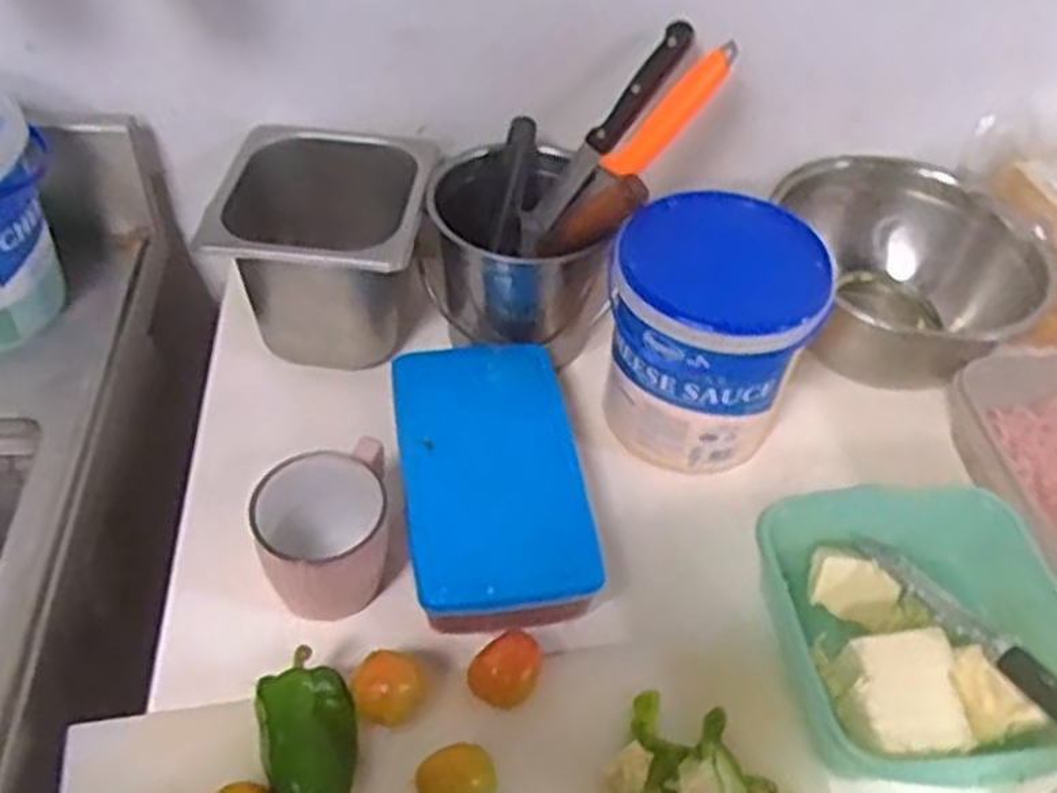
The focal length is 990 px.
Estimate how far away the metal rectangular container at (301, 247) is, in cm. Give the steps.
Edge pixels: (190, 244), (415, 244)
Physical span ≈ 18.6 cm
Span in pixels = 415 - 190 = 225 px
Depth = focal length * physical span / span in pixels = 990 * 18.6 / 225 = 81.8 cm
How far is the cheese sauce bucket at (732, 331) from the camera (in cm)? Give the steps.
Edge pixels: (720, 191), (720, 472)
Physical span ≈ 21.7 cm
Span in pixels = 472 - 191 = 281 px
Depth = focal length * physical span / span in pixels = 990 * 21.7 / 281 = 76.5 cm
